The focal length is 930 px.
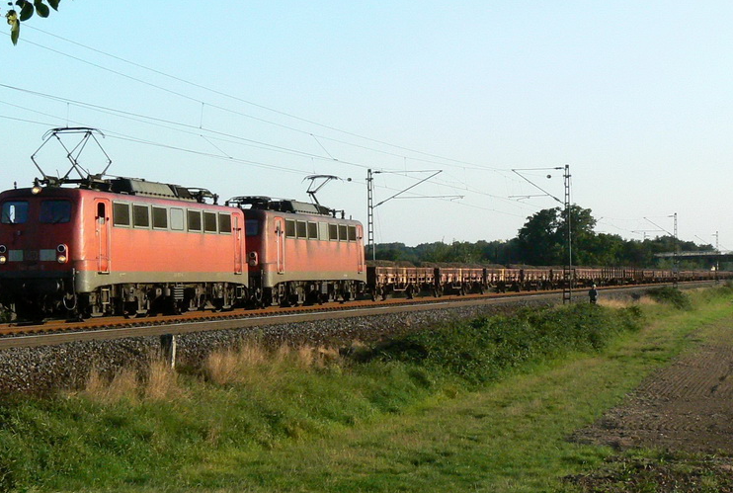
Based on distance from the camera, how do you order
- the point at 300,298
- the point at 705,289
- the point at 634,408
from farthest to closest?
the point at 705,289 → the point at 300,298 → the point at 634,408

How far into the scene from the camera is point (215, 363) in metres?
15.7

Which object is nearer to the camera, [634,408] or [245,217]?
[634,408]

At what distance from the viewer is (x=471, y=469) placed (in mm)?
12223

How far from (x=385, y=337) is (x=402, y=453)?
9.92 m

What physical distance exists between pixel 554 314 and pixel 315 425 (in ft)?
61.5

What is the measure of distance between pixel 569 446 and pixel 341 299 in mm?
24538

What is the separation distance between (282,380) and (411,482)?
491 cm

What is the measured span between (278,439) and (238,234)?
16.1 meters

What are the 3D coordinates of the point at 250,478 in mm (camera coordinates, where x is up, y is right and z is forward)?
(-2864, -1432, 11396)

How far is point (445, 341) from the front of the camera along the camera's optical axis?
72.6ft

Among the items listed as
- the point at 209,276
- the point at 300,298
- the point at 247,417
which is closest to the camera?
the point at 247,417

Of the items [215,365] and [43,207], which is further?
[43,207]

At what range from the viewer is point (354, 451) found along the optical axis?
526 inches

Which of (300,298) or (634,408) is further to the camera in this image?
(300,298)

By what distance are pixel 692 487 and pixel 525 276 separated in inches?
2024

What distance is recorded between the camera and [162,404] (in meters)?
13.1

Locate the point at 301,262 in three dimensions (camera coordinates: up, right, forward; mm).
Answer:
(-568, -2320, 33322)

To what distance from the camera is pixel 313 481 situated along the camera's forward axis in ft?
37.1

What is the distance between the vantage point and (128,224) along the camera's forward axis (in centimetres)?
2330

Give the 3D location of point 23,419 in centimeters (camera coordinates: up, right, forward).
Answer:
(-206, -410, 1103)

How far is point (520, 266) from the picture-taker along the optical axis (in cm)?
6721

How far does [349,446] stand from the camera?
45.2 feet
